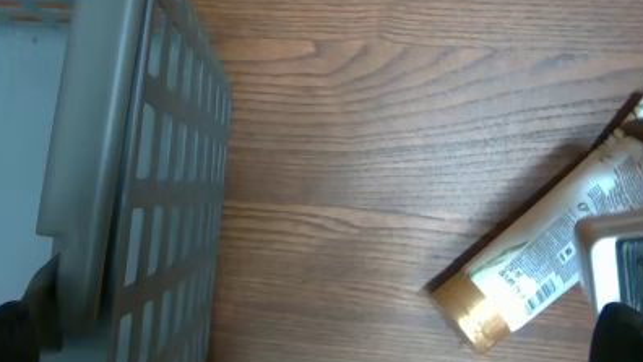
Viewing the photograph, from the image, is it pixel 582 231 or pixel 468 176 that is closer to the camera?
pixel 582 231

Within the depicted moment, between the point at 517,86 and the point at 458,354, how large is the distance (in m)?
0.191

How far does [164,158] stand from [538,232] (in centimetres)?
23.8

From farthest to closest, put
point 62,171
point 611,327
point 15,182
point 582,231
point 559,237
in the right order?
1. point 15,182
2. point 559,237
3. point 582,231
4. point 62,171
5. point 611,327

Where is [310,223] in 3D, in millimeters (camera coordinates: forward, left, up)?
(382, 8, -30)

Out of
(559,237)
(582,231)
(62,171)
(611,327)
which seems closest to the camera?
(611,327)

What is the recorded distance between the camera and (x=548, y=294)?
1.071 feet

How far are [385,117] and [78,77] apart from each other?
277 millimetres

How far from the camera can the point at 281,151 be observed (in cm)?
38.5

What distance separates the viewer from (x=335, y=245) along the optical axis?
38.0cm

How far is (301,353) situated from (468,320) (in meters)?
0.121

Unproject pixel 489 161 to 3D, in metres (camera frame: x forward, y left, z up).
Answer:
(0.375, -0.118, 0.014)

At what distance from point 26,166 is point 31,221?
0.130ft

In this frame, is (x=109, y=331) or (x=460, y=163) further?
(x=460, y=163)

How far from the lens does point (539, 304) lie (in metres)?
0.327

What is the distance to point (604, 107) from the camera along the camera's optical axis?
14.64 inches

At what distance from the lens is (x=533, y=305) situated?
1.070 ft

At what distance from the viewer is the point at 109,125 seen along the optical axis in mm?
126

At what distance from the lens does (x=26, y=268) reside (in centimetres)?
36.7

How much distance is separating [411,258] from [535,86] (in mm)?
150

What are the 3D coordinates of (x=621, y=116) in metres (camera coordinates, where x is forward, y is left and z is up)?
(0.371, -0.209, 0.046)

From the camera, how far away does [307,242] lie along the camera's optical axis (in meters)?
0.381

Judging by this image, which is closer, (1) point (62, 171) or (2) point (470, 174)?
(1) point (62, 171)
